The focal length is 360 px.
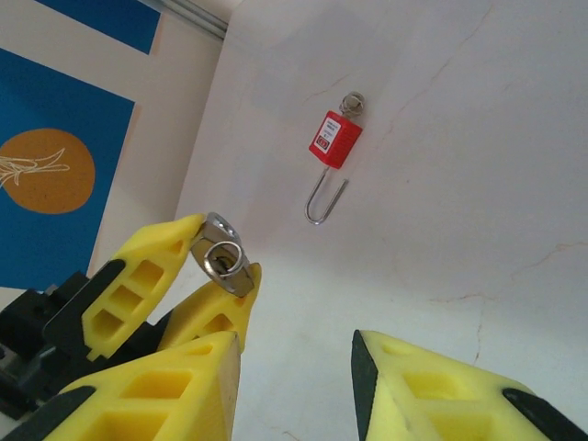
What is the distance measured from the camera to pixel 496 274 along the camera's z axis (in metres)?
0.212

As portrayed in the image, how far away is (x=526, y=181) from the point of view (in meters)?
0.211

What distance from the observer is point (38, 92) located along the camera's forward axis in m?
0.660

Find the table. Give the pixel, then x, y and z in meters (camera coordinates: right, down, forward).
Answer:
[478, 138], at (0.126, -0.056, 0.243)

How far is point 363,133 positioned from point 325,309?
166mm

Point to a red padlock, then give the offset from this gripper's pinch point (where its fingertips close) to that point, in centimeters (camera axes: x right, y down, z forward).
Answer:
(336,141), offset (4.0, -10.8, 24.3)

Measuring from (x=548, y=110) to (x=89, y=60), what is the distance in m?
0.778

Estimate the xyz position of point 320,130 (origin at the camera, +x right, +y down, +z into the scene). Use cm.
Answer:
(2.8, -9.0, 36.1)

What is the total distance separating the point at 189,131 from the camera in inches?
32.03

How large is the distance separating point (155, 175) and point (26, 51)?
12.19 inches

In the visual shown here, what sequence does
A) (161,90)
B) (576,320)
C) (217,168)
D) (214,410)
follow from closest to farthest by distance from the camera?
(214,410), (576,320), (217,168), (161,90)

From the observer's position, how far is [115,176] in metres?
0.735

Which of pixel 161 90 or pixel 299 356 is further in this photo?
pixel 161 90

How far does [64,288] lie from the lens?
0.177 meters

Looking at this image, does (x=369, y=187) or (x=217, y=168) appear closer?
(x=369, y=187)

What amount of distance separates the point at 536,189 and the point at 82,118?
0.761 meters

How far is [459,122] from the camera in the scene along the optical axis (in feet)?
0.844

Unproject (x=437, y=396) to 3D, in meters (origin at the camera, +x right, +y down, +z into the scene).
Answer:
(0.029, 0.036, 0.072)

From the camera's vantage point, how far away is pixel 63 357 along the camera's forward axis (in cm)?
13.3
